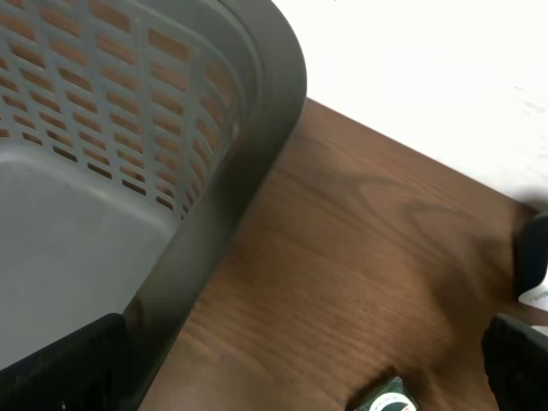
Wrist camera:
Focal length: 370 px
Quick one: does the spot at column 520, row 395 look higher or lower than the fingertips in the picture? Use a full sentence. In the picture, the spot at column 520, row 395 appears lower than the fingertips.
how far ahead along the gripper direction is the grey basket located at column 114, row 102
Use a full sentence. The forward offset of the grey basket from the gripper's fingertips along the approach axis is 18 cm.
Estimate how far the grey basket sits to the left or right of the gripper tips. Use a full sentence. The off-center distance of the grey basket from the gripper centerline is 13 cm left.
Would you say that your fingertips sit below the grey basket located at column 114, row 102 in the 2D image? Yes.
